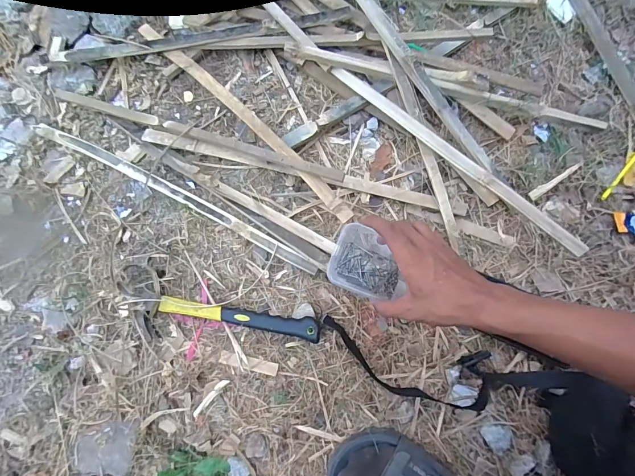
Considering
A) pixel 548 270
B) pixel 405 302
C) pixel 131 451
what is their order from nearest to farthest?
pixel 405 302
pixel 131 451
pixel 548 270

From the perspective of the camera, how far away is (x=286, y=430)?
0.470m

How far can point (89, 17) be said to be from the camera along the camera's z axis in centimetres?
60.2

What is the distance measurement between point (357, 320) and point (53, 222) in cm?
50.1

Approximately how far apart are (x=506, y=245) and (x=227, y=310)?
1.396ft

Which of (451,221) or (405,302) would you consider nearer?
(405,302)

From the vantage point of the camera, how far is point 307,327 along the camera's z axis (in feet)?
1.548

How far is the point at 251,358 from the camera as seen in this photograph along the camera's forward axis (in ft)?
1.619

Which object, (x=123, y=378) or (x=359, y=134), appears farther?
(x=359, y=134)

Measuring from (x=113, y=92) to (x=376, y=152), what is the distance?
0.460m

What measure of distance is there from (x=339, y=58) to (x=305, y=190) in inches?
8.37

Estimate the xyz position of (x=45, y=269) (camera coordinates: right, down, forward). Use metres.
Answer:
(-0.423, 0.048, 0.542)

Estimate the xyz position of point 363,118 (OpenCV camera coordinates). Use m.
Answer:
(0.076, -0.194, 0.569)

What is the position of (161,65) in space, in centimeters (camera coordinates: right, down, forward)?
(-27.5, -30.4, 61.7)

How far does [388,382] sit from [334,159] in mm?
346

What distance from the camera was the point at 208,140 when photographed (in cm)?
54.6

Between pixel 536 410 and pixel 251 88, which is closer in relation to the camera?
pixel 536 410

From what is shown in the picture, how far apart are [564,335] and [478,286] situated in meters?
0.076

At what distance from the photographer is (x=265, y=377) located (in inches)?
19.25

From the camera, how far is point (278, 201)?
55.2 cm

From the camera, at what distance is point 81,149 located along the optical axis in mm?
575

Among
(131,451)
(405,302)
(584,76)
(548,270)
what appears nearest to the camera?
(405,302)

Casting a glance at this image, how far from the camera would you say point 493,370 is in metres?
0.498
